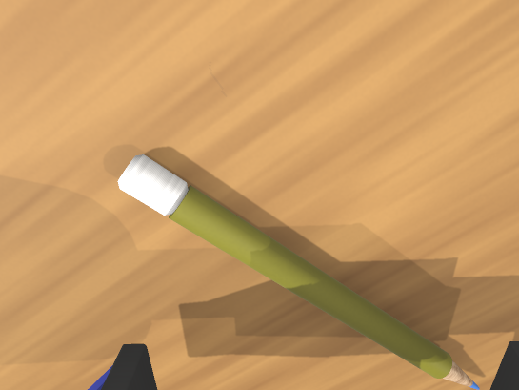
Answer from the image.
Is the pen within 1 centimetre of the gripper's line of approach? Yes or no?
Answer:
no
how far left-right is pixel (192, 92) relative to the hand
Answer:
2.6 centimetres left
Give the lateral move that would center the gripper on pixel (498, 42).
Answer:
3.1 centimetres right
